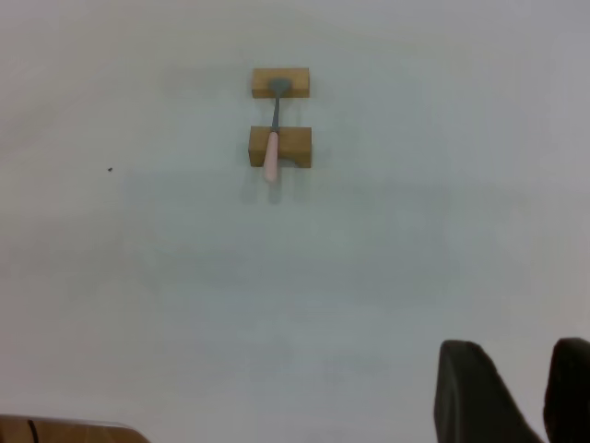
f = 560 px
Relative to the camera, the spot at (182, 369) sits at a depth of 47 cm.
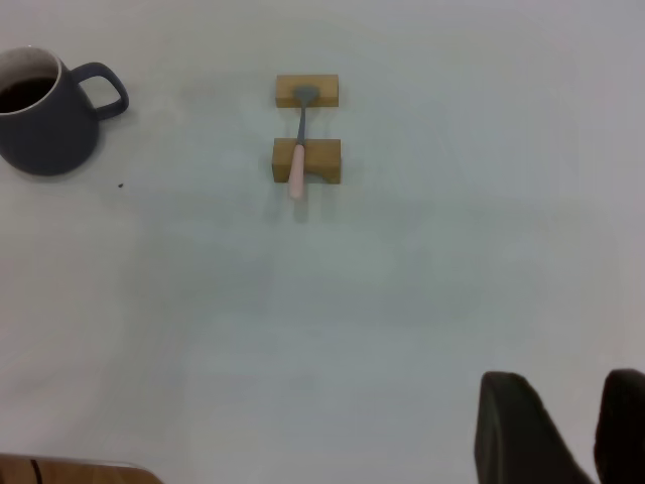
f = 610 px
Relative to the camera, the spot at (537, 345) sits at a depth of 48 cm.
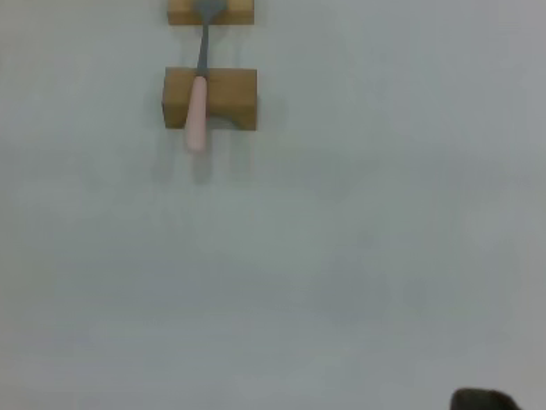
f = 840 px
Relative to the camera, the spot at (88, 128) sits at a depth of 56 cm.
